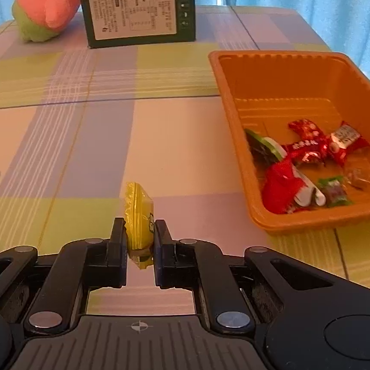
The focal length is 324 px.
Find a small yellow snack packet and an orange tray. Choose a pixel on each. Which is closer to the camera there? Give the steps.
Small yellow snack packet: at (137, 216), depth ≈ 12.4 cm
Orange tray: at (327, 216), depth ≈ 21.0 cm
Depths: 12.4 < 21.0
Closer to the camera: small yellow snack packet
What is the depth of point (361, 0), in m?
0.615
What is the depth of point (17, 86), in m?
0.515
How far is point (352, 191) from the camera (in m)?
0.292
